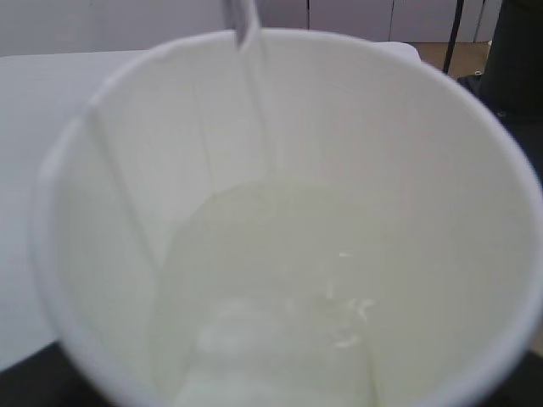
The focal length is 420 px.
point column 2, row 163 camera range:
40 cm
depth to point column 4, row 80:
53 cm
3D distance between point column 428, row 43 and point column 4, row 80:
165 cm
depth reading for point column 78, row 82:
51 cm
